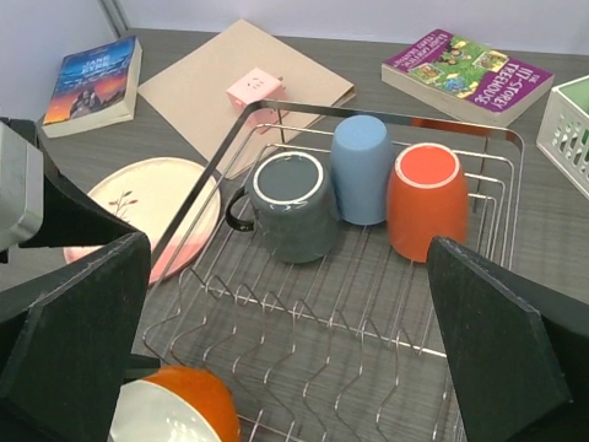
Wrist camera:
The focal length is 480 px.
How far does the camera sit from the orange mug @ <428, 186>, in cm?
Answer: 42.0 cm.
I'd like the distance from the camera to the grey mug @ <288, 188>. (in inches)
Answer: 18.3 in.
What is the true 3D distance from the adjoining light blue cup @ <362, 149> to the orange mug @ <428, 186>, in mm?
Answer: 76 mm.
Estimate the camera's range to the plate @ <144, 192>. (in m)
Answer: 0.651 m.
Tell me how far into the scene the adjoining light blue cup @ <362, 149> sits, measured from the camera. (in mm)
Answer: 461 mm.
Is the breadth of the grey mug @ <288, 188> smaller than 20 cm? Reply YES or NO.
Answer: YES.
